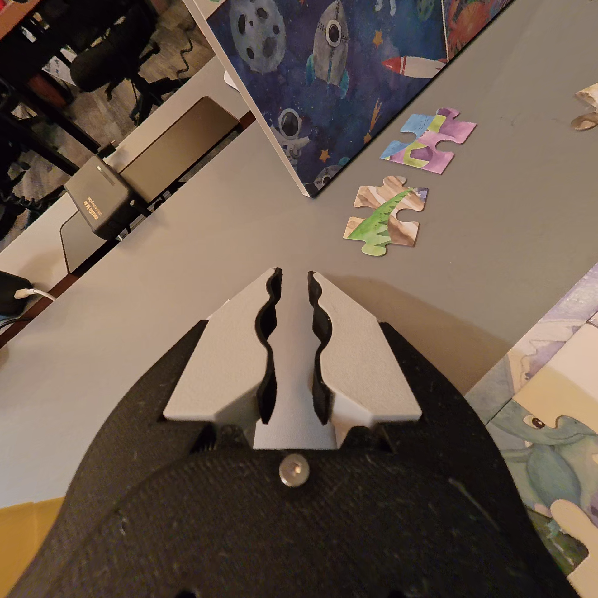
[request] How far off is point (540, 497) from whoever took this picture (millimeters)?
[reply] 104
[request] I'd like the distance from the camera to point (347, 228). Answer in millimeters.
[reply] 180
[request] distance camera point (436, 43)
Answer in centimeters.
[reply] 18.4
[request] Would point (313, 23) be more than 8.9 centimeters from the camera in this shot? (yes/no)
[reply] Yes
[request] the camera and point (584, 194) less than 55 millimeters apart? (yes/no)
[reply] No
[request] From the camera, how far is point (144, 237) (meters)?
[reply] 0.258
